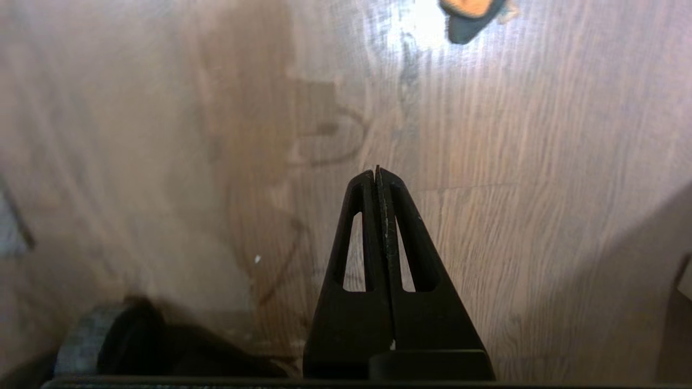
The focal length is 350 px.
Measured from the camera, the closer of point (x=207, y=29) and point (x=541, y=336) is point (x=207, y=29).
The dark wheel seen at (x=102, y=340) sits 413 millimetres from the camera.
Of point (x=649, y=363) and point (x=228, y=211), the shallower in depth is point (x=228, y=211).
